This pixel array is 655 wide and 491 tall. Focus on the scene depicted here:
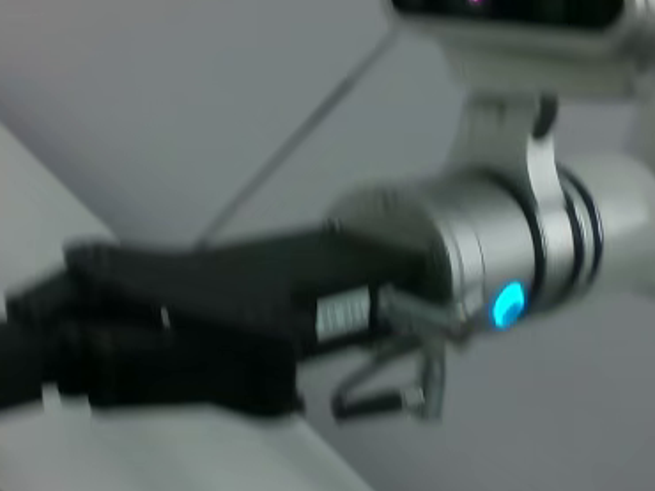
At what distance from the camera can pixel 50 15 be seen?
33.28 inches

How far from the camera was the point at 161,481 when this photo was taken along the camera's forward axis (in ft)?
1.643

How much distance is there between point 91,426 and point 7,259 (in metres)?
0.143

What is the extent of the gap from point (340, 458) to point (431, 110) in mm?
262

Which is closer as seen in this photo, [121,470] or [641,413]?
[121,470]

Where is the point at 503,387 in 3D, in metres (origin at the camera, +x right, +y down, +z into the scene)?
(0.130, 0.105, 0.811)

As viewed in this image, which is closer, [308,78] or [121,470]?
[121,470]

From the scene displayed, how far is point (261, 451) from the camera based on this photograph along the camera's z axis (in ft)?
2.123

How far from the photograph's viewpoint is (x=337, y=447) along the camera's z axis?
2.709ft

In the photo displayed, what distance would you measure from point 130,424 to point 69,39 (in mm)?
417

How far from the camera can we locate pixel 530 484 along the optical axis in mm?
811

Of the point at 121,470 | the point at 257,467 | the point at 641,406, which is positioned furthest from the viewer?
the point at 641,406

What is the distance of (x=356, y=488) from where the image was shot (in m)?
0.737

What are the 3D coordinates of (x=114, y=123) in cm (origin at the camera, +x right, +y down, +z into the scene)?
(-16.7, -9.6, 84.2)

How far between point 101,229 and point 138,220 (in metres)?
0.058

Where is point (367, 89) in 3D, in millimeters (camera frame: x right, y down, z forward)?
(29, -115, 815)

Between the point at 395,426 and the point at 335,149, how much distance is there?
21.4 cm

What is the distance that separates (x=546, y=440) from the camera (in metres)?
0.808

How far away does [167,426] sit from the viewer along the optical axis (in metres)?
0.564

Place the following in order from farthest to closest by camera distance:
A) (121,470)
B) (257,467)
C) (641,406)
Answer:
1. (641,406)
2. (257,467)
3. (121,470)

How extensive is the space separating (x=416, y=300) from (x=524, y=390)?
455 millimetres

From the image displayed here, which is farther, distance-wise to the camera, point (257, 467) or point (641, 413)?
point (641, 413)

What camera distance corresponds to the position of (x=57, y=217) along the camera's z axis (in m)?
0.727
